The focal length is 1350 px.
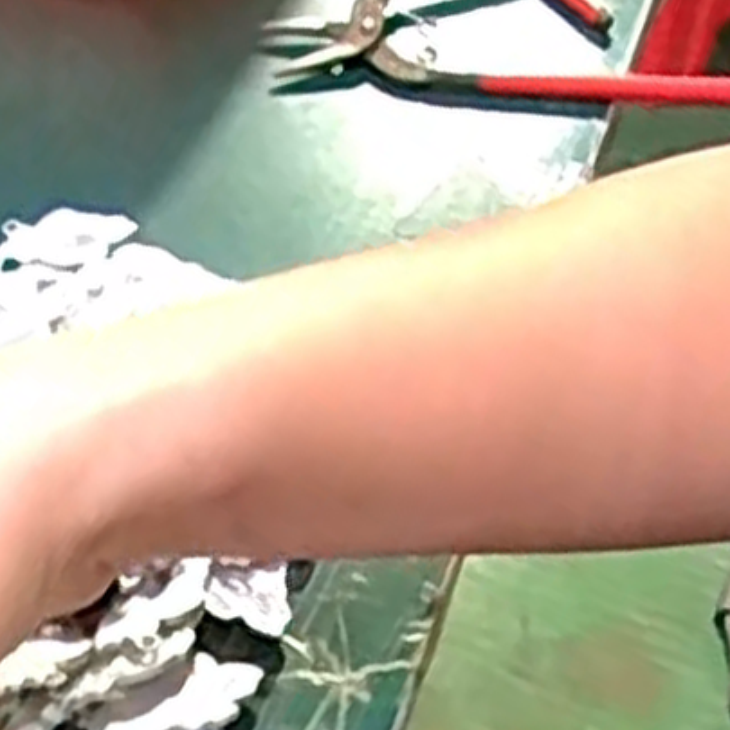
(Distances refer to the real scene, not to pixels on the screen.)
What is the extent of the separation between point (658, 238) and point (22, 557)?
0.138 meters

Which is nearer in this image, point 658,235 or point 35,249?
point 658,235

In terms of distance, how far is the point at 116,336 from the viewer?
0.812 ft

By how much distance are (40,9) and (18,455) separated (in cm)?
30.0

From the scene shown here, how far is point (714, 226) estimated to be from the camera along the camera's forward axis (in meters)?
0.275

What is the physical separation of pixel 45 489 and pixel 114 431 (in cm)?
1.5

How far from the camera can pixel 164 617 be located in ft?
1.025

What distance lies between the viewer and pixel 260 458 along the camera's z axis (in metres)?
0.242

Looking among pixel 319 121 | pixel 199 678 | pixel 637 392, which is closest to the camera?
pixel 637 392

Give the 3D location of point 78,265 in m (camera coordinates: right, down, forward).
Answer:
(-0.083, -0.029, 0.403)

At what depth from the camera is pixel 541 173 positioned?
0.445 m

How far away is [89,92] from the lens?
46.2 centimetres

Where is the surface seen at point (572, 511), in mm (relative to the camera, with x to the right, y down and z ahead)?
(43, 31, 280)

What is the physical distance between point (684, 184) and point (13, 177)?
23.1cm

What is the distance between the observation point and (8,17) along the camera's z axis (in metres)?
0.483

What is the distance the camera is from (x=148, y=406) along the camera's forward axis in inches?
9.14

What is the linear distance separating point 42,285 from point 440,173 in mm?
131

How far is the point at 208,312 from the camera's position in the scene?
0.832 feet

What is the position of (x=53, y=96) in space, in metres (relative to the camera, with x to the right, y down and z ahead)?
(-0.103, -0.089, 0.461)

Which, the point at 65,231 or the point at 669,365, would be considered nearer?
the point at 669,365

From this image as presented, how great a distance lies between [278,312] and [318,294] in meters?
0.010

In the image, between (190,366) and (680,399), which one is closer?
(190,366)

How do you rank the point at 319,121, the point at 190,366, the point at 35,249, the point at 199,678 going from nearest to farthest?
the point at 190,366
the point at 199,678
the point at 35,249
the point at 319,121
